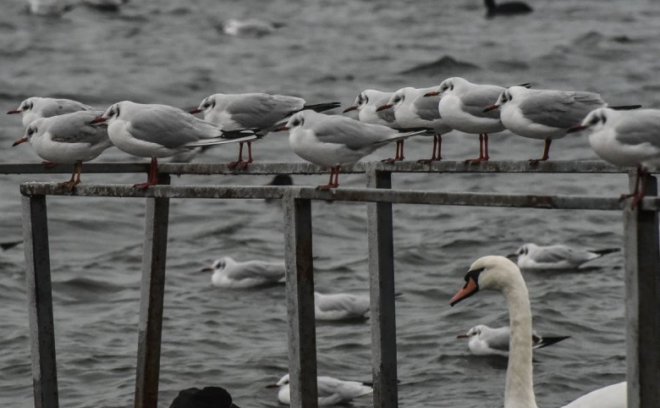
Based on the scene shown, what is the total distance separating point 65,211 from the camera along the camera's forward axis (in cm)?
4690

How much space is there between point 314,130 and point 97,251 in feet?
84.7

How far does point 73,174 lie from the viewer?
710 inches

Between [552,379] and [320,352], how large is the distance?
13.4 ft

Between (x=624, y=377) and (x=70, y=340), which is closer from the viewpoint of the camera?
(x=624, y=377)

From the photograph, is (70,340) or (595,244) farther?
(595,244)

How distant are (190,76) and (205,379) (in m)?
37.2

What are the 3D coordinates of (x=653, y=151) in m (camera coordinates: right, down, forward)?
(1.54, -0.25, 12.72)

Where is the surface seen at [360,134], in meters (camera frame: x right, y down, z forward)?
(0.18, -0.42, 16.03)

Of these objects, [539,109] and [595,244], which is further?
[595,244]

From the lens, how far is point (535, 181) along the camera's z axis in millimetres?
46597

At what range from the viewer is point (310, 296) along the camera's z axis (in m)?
15.5

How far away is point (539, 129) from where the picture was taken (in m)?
17.0

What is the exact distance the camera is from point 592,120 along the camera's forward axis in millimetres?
13165

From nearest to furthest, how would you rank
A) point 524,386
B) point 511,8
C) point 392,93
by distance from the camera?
point 524,386
point 392,93
point 511,8

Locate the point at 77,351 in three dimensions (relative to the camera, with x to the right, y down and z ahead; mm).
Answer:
(-2795, 1634, 29606)

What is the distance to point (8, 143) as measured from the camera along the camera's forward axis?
5206cm

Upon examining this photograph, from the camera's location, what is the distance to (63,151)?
1776 centimetres

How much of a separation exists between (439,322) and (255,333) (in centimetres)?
232

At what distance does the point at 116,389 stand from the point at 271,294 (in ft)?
32.0

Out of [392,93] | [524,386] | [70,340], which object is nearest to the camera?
[524,386]

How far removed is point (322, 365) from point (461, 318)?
4.65m

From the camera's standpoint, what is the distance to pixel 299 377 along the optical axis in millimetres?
15476
